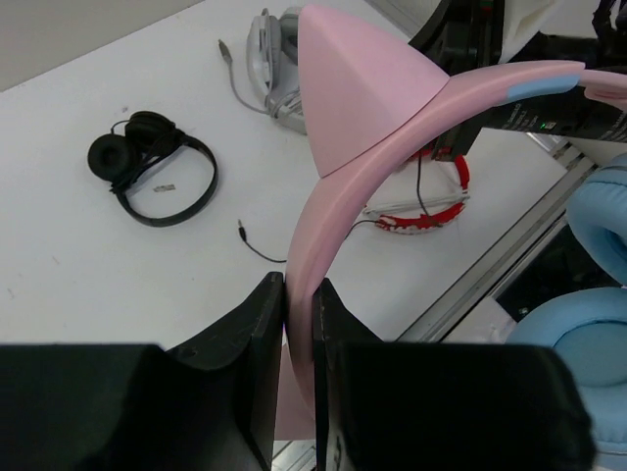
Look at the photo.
depth from camera for the pink cat-eared headband at 362,88
(in metres) -> ~0.107 m
depth from camera for the spot at 115,100
(in metres) -> ~0.627 m
depth from camera for the spot at 344,300
(in metres) -> ~0.533 m
depth from camera for the spot at 60,28
(in metres) -> ~0.601 m
depth from camera for the spot at 432,228
(in metres) -> ~0.588 m
depth from camera for the spot at 121,259
(in metres) -> ~0.525 m
